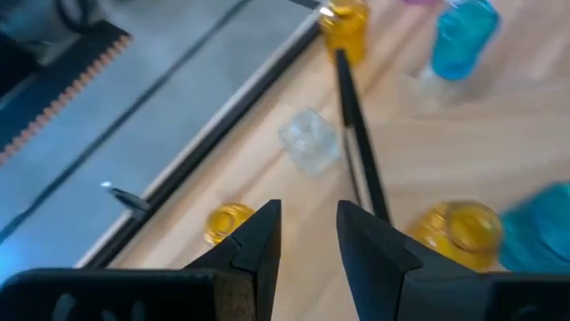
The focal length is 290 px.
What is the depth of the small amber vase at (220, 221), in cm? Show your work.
True size ≈ 5.2 cm
Edge pixels: (204, 235), (243, 204)
Size in the image = √((243 − 204)² + (235 − 204)²) = 50 px
Depth = focal length × true size / size in the image = 290 × 5.2 / 50 = 30.2 cm
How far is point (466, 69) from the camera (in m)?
0.400
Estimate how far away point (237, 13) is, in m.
1.936
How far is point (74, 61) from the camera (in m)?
2.069
